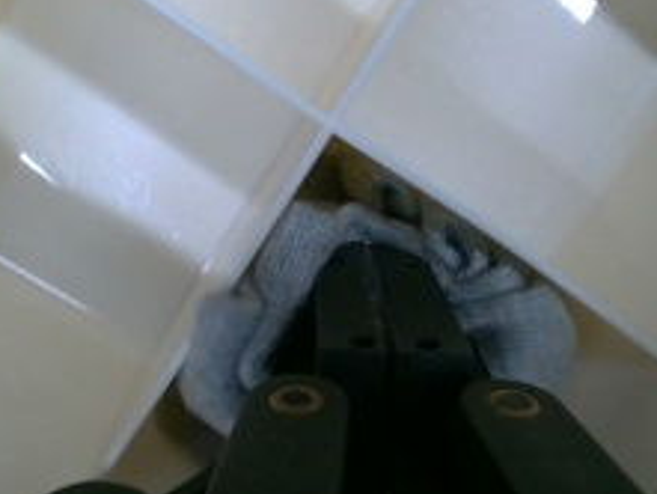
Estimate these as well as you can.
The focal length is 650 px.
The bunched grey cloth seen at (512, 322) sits 3 inches from the camera.
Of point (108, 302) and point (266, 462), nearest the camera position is point (266, 462).
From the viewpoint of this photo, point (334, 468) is 2 inches away.
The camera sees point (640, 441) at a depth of 3 inches.
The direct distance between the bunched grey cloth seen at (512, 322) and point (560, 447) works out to 1 inch.
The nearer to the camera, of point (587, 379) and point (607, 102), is point (587, 379).
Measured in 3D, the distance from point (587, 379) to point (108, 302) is 4 inches.
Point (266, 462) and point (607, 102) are 4 inches apart.
